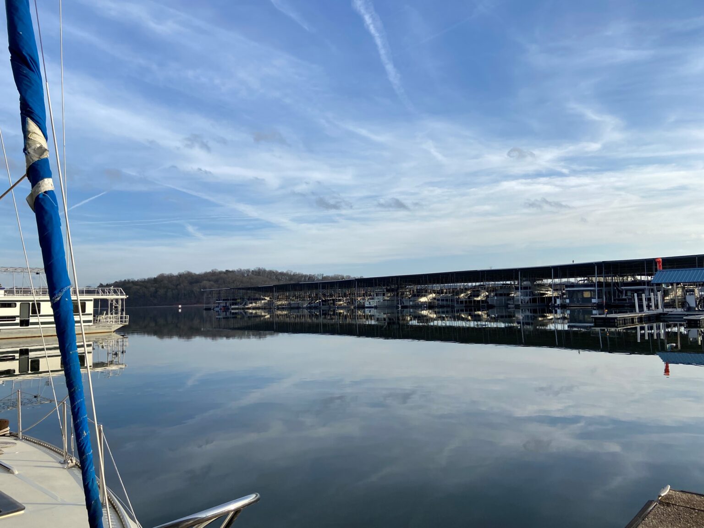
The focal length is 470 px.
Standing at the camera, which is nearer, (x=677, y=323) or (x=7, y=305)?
(x=7, y=305)

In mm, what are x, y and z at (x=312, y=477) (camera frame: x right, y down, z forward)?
(-794, 4331, 9609)

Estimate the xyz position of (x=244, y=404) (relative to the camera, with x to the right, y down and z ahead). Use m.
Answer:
(-3.79, 4.95, 16.66)

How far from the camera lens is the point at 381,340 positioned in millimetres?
39031

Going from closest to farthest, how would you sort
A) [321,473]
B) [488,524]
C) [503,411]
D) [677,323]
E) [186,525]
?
[186,525] → [488,524] → [321,473] → [503,411] → [677,323]

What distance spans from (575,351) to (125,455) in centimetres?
2599

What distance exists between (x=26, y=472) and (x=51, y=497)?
1.35m

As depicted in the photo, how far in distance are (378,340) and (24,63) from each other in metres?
36.5

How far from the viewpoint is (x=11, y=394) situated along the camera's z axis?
56.4 feet

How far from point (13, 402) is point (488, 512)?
17.6 meters

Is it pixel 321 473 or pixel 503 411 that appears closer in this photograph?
pixel 321 473

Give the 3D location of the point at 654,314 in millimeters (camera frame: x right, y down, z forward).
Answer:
(33504, 5554, 52500)

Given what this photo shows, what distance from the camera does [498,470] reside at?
983 cm

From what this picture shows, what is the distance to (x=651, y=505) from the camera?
7.06 meters

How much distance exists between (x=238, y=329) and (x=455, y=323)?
86.3 ft

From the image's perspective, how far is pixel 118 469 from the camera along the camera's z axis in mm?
10422

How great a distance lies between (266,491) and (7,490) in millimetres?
4241

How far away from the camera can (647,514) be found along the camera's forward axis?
677cm

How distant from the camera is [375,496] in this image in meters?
8.67

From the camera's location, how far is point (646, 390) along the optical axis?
1752 centimetres

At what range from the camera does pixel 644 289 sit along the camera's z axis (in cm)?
7094

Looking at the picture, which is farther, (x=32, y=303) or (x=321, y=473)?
(x=32, y=303)

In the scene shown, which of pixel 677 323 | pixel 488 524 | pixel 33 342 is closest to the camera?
pixel 488 524
